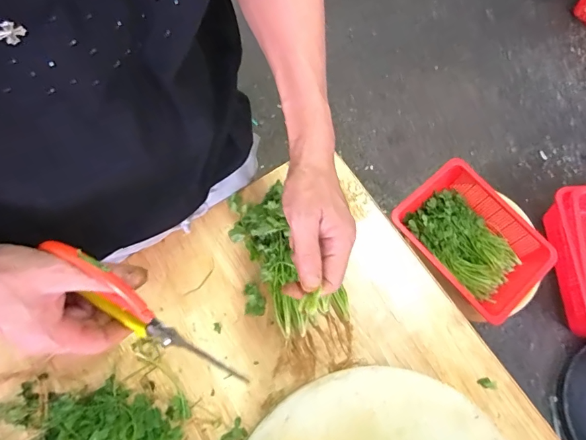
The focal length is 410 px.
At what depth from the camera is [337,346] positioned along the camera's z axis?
54.8cm

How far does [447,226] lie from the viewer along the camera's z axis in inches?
33.68

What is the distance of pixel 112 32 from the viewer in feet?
0.939

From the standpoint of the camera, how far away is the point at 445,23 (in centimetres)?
173.3

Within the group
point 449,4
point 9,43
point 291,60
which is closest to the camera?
point 9,43

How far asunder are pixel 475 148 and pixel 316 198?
1.360 meters

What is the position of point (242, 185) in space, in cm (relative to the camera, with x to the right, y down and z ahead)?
(-7.0, -5.1, 59.8)

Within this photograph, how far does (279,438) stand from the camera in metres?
0.483

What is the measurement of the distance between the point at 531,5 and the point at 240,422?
209.5 centimetres

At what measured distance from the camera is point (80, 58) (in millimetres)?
275

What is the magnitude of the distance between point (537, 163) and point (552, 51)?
59.6 cm

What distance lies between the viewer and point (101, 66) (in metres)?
0.290

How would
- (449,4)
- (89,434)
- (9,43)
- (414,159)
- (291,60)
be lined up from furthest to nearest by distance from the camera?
(449,4) > (414,159) > (89,434) > (291,60) > (9,43)

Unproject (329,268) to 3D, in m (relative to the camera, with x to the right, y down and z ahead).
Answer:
(0.035, 0.044, 0.373)

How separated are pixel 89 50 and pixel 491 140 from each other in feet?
5.098

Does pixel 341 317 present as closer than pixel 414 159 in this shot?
Yes

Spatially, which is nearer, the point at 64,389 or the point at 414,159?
the point at 64,389

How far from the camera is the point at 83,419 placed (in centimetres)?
50.7

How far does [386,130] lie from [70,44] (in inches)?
54.83

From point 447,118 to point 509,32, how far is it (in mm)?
554

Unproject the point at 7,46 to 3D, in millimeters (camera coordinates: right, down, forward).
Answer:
(-167, -103, 253)

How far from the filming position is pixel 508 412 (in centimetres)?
52.2

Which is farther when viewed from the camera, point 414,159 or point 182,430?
point 414,159
